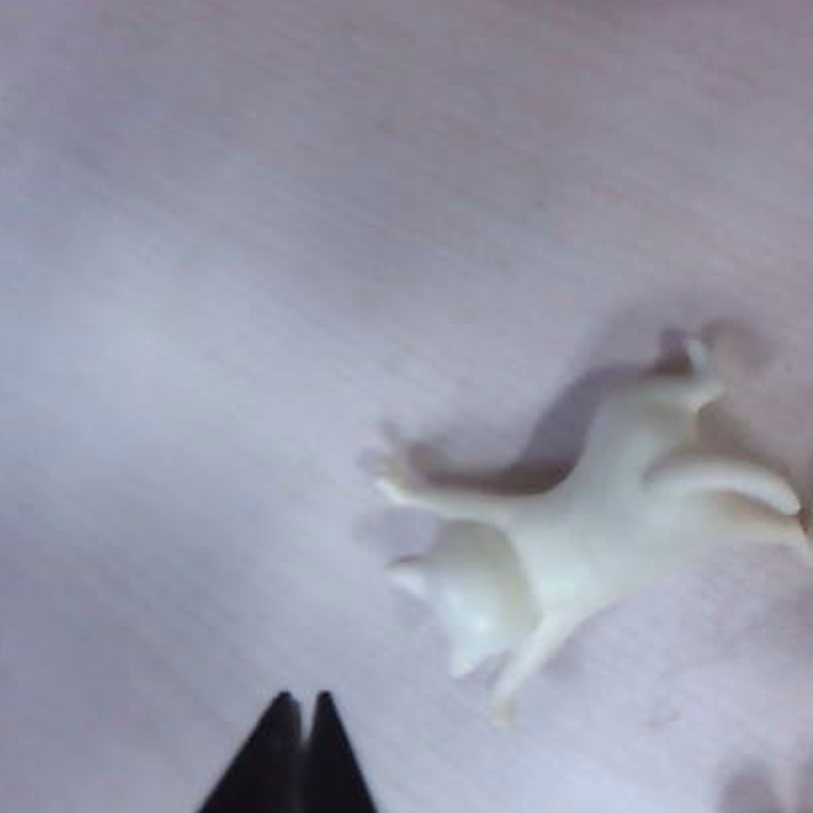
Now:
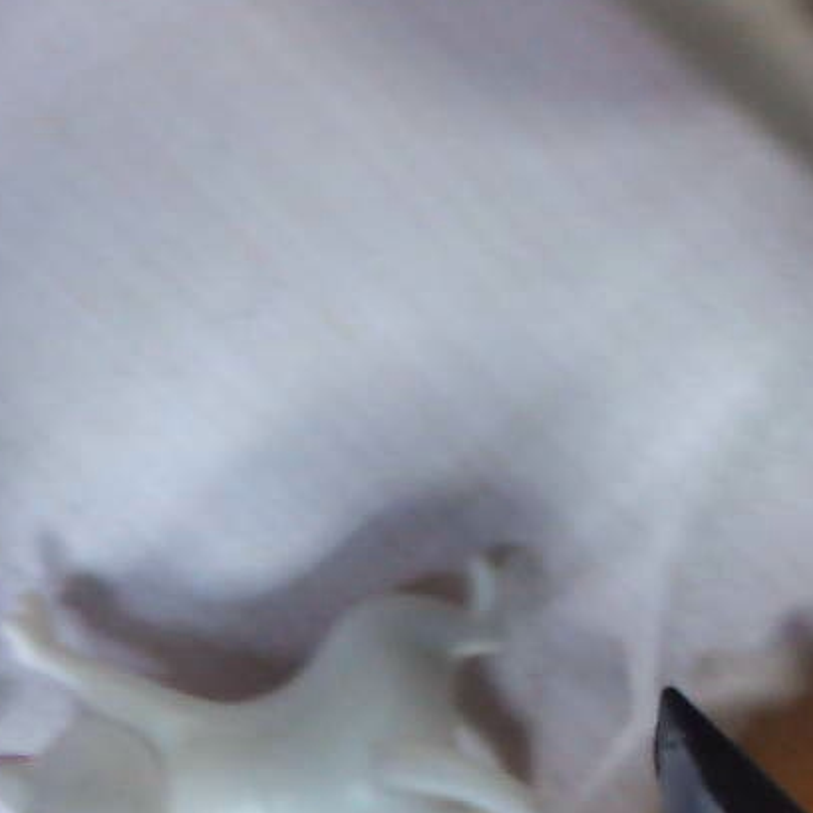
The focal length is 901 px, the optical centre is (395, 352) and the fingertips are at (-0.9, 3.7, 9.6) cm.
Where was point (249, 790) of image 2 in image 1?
[568, 534]
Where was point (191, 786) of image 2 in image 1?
[527, 541]
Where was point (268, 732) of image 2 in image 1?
[569, 492]
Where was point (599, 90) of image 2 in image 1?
out of view
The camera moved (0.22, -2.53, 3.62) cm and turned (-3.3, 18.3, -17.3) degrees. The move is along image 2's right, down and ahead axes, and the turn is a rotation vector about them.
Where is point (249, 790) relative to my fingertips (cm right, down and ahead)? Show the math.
Same point in image 1: (568, 534)
Lens distortion: small
Without the rotation = (568, 534) rotated by (3.3, -18.3, 17.3) degrees = (228, 480)
Shift in y = 480 - 790 = -310 px
Pixels from centre = 480 - 352 = 128 px
Depth = (focal length · move down - pixels from centre · move ahead) / shift = (901 · (-2.53) - 128 · 3.62) / (-310) = (-2279.53 - 463.36) / (-310) = -2742.89 / (-310) = 8.8 cm
Right of the camera = (x - centre x) · depth / focal length = (249 - 395) · 8.8 / 901 = -1.4 cm
Down from the camera = (y - centre y) · depth / focal length = (790 - 352) · 8.8 / 901 = 4.3 cm
Offset = (right, down, depth) - fingertips = (-1.4, 4.3, 8.8) - (-0.9, 3.7, 9.6) = (-0.5, 0.6, -0.8) cm
Between the fingers? yes
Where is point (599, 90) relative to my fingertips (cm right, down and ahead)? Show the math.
Same point in image 1: out of view, so can't triangulate
Depth by eye ≈ 9.3 cm
Right of the camera = (x - centre x) · depth / focal length = (599 - 395) · 9.3 / 901 = 2.1 cm
Down from the camera = (y - centre y) · depth / focal length = (90 - 352) · 9.3 / 901 = -2.7 cm
Offset = (right, down, depth) - fingertips = (2.1, -2.7, 9.3) - (-0.9, 3.7, 9.6) = (3.0, -6.4, -0.3) cm
Between the fingers? no
